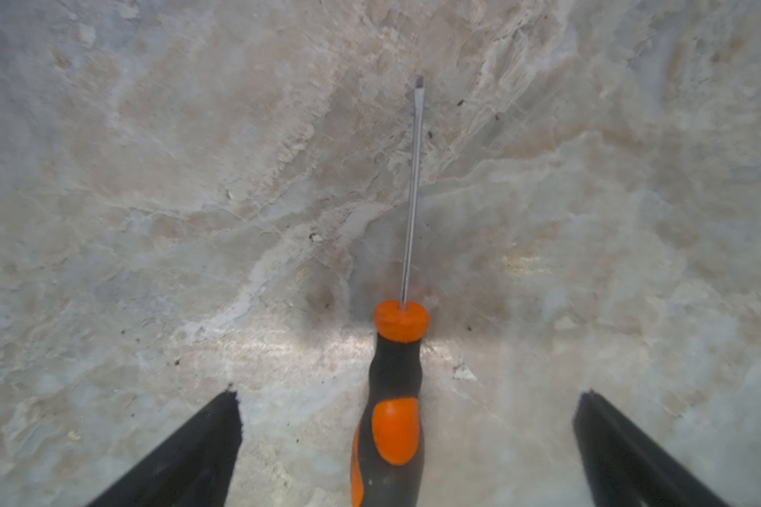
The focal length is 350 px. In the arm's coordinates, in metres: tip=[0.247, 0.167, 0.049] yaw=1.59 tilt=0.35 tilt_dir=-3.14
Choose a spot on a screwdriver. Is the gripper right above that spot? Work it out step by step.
Screwdriver: at (388, 440)
Where the gripper would land: (410, 360)
Offset right in the image ≈ -0.007 m
Offset up in the image ≈ -0.020 m
Image right, in the arm's axes = (cos(yaw), sin(yaw)) = (cos(1.59), sin(1.59)) = (-0.019, 1.000)
Image up, in the arm's axes = (-sin(yaw), cos(yaw)) = (-1.000, -0.019)
Move = offset right * image right + offset up * image up = -0.007 * (-0.019, 1.000) + (-0.020) * (-1.000, -0.019) = (0.020, -0.007) m
New position = tip + move = (0.247, 0.167) + (0.020, -0.007) = (0.267, 0.160) m
Length of the move = sqrt(0.020^2 + (-0.007)^2) = 0.021 m
Lined up (within 0.02 m)? 0.021 >= 0.02, so no
